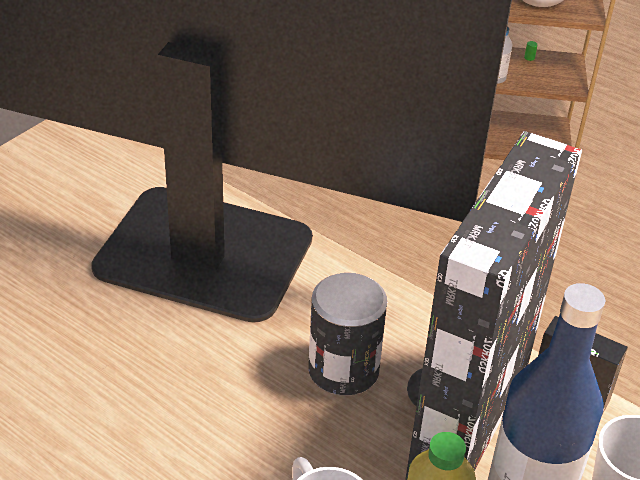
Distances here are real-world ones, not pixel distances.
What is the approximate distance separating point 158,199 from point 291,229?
16.8 cm

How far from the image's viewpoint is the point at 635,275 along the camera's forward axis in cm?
256.0

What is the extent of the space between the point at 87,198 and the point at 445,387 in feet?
1.911

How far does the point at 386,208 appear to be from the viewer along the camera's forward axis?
2.702 meters

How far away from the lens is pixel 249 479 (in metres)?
1.045

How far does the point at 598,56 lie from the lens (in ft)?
8.620

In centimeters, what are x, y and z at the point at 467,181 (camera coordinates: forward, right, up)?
(108.1, 14.4, 5.7)

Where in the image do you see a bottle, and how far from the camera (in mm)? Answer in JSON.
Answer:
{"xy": [554, 400], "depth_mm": 856}

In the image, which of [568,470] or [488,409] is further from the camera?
[488,409]

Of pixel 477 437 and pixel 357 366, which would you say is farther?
pixel 357 366

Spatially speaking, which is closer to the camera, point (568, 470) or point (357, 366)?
point (568, 470)

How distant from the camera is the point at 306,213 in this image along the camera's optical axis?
2676mm

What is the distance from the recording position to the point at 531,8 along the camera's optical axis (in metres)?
2.622

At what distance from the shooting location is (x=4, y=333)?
46.09 inches

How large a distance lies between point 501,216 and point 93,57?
48.2 centimetres

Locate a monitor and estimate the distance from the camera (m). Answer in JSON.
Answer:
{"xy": [262, 110], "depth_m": 1.108}

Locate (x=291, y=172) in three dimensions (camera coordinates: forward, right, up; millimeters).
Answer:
(1148, -30, 70)

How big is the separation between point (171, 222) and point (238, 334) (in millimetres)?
146

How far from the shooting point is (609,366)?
106.7cm
